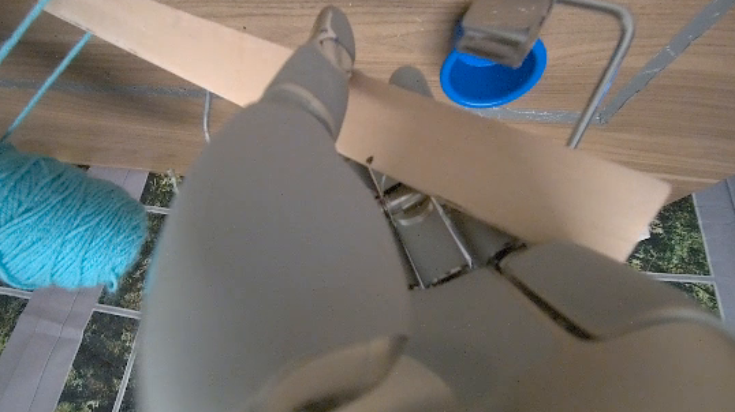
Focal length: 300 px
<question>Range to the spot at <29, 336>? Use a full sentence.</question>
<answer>Along the camera's viewing axis, the spot at <29, 336> is 54.3 centimeters out.</answer>
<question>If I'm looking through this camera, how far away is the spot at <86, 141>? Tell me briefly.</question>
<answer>The spot at <86, 141> is at a depth of 56.8 centimeters.</answer>
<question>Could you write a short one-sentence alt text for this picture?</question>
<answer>A grey robot gripper reaches over a flat wooden board on a wood-grain surface, with yarn and a bowl-like container nearby.</answer>
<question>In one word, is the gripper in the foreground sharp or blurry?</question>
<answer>Blurry</answer>
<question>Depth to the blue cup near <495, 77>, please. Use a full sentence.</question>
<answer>From the viewpoint of this photo, the blue cup near <495, 77> is 29.9 centimeters away.</answer>
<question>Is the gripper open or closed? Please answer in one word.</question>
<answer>Closed</answer>
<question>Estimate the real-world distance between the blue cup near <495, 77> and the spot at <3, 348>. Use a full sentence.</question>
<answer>The vector from the blue cup near <495, 77> to the spot at <3, 348> has a length of 93.3 centimeters.</answer>
